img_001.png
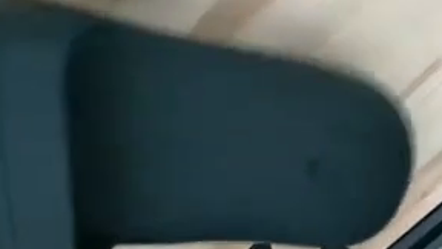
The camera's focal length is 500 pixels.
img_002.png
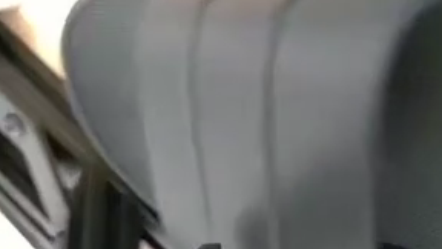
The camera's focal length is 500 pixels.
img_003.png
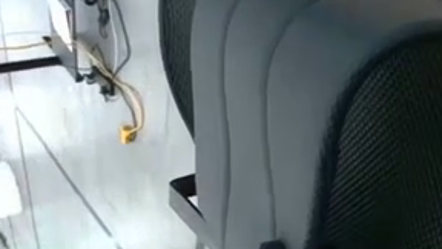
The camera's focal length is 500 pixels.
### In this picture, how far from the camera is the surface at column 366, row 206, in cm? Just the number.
10.5

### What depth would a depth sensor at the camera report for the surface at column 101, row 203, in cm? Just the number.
343.9

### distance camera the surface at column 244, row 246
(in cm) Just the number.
12.6

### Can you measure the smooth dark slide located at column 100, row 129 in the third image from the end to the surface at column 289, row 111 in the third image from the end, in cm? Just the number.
6.6

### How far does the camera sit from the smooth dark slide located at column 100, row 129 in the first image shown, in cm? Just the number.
17.4

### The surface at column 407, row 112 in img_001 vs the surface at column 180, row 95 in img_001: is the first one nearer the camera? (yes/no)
No

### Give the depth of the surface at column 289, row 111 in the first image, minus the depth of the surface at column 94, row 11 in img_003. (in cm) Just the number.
-266.7

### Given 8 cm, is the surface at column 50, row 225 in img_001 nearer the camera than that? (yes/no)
No

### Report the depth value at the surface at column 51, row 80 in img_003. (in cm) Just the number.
371.3

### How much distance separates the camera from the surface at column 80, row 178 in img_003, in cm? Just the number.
369.3

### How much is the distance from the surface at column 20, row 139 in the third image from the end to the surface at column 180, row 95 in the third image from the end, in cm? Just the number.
5.3

